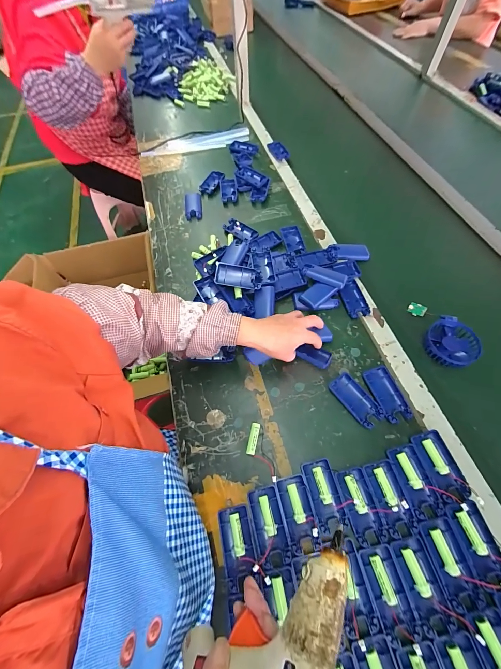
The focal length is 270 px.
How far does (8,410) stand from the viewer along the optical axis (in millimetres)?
181

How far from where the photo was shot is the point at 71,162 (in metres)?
1.119

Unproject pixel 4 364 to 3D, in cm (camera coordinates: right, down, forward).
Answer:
(-17.0, 2.1, 18.7)

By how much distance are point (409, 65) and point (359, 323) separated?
1551 millimetres

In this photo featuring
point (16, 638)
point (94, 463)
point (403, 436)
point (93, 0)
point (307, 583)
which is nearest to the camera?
point (16, 638)

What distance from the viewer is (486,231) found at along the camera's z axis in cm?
67.8

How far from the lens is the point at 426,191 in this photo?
84.9 centimetres

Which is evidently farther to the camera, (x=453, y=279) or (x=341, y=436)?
(x=453, y=279)

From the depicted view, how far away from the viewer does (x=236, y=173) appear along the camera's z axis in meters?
0.786

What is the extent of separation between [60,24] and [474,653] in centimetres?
159.5

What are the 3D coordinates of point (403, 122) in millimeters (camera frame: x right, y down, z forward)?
(754, -1045, 1343)

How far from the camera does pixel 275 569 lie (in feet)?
1.189

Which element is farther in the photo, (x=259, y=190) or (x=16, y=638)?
(x=259, y=190)

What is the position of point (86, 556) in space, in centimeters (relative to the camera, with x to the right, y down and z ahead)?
(-11.8, 16.0, 19.6)

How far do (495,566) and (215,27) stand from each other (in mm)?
2559

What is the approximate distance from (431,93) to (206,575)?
1817mm

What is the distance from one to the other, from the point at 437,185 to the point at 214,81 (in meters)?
0.959

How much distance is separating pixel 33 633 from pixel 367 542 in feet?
1.221

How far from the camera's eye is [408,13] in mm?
1680

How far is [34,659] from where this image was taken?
0.497ft

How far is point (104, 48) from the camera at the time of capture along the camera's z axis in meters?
0.762

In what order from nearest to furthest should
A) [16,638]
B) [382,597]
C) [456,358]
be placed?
[16,638] → [382,597] → [456,358]
